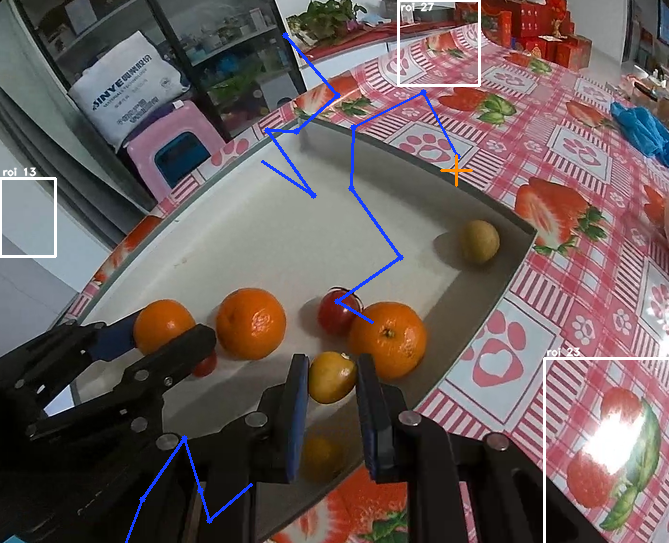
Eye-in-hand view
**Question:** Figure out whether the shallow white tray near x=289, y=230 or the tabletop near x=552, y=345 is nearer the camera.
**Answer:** The tabletop

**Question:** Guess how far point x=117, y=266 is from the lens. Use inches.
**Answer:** 7.9in

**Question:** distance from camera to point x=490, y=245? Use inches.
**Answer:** 5.8in

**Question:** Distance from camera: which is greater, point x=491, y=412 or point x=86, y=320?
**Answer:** Point x=86, y=320

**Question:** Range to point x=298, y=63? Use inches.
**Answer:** 44.5in

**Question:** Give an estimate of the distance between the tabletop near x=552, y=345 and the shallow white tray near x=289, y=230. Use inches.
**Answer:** 7.4in

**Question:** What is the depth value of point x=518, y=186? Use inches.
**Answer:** 7.6in

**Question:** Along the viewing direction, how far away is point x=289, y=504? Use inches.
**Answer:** 4.5in

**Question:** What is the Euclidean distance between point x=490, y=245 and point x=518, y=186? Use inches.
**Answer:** 3.6in

